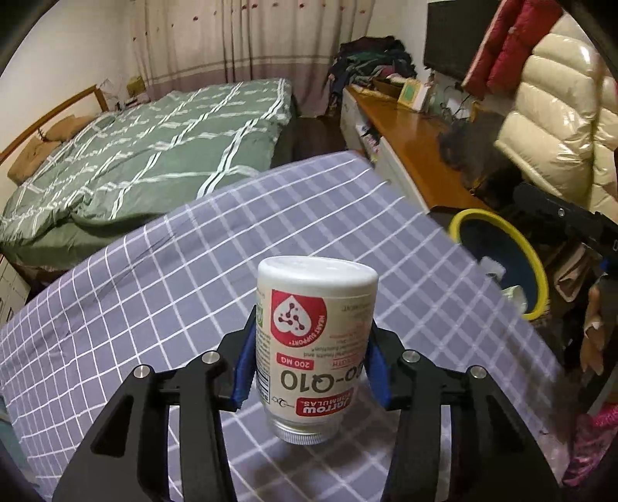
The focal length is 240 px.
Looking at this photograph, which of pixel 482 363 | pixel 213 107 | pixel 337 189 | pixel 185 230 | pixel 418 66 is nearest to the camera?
pixel 482 363

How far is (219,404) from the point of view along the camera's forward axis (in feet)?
0.194

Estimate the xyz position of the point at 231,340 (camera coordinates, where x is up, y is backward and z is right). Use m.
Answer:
(-0.034, -0.087, -0.030)

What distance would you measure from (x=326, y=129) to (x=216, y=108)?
1512mm

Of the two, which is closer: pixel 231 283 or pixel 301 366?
pixel 301 366

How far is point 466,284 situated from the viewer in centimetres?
20.2

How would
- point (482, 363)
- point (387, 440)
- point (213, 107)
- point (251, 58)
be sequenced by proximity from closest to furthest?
1. point (387, 440)
2. point (482, 363)
3. point (213, 107)
4. point (251, 58)

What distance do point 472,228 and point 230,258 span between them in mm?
424

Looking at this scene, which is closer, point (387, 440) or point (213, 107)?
point (387, 440)

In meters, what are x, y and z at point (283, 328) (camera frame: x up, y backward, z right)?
(-0.024, -0.075, -0.008)

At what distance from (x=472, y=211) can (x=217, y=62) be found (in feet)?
9.416

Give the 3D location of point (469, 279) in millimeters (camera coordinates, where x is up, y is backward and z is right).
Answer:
(-26, -205, 170)

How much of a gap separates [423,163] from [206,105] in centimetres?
123.2

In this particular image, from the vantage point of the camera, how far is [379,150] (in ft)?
3.102

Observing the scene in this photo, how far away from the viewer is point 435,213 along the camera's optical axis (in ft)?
1.896

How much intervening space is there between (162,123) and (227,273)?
1292 mm

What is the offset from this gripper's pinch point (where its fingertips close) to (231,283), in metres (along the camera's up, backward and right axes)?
(0.011, -0.066, -0.065)

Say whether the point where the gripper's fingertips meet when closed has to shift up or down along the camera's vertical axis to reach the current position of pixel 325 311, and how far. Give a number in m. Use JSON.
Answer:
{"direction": "up", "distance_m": 0.017}

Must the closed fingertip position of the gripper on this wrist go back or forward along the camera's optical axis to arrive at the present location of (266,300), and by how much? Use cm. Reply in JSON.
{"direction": "back", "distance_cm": 5.1}

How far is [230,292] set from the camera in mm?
191

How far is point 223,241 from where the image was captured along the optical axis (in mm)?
215

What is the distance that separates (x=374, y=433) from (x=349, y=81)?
2.162 metres

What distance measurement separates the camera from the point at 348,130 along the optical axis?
1.580 meters

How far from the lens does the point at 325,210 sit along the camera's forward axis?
244mm

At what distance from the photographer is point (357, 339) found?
7.8 centimetres

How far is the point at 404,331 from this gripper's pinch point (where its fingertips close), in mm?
95

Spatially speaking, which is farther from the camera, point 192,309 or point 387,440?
point 192,309
